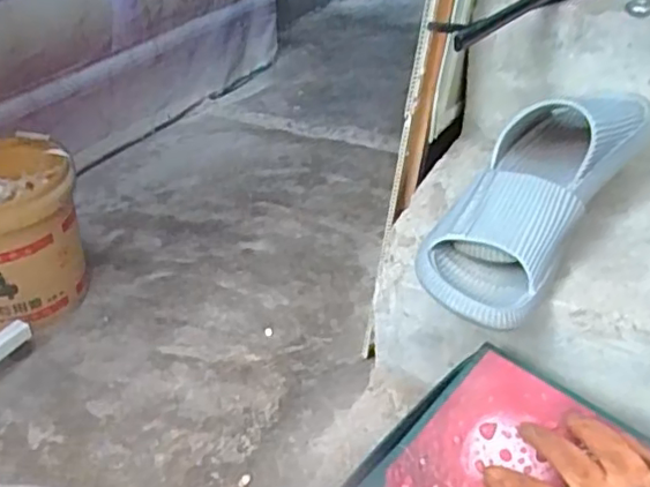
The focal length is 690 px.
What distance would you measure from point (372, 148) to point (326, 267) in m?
0.43

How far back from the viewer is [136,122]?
5.436 ft

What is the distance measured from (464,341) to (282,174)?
88.9 centimetres

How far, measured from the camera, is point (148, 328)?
1.11m

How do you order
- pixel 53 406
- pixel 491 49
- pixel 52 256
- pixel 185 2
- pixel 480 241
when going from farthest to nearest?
pixel 185 2 → pixel 52 256 → pixel 53 406 → pixel 491 49 → pixel 480 241

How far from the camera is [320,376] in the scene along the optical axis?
1.00 m

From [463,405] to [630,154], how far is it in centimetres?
26.9

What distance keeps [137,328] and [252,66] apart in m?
1.07

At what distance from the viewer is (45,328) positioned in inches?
43.35

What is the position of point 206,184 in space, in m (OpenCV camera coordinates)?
(-0.266, -0.133, 1.532)

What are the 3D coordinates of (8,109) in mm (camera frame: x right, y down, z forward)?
(-669, -285, 1421)

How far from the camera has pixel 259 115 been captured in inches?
69.28

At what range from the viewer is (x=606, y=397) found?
61.9 cm

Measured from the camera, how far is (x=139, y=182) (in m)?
1.50

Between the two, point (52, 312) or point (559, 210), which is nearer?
point (559, 210)

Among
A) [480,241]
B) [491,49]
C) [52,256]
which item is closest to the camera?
[480,241]

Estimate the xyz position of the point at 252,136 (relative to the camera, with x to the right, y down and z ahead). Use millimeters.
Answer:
(-174, -255, 1640)

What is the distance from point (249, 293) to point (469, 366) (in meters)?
0.62

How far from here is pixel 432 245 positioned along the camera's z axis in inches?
24.14

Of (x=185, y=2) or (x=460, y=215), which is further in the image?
(x=185, y=2)

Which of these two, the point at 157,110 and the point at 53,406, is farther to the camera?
the point at 157,110

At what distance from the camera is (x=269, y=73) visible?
200.0cm

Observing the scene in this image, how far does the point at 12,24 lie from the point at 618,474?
1.17 m
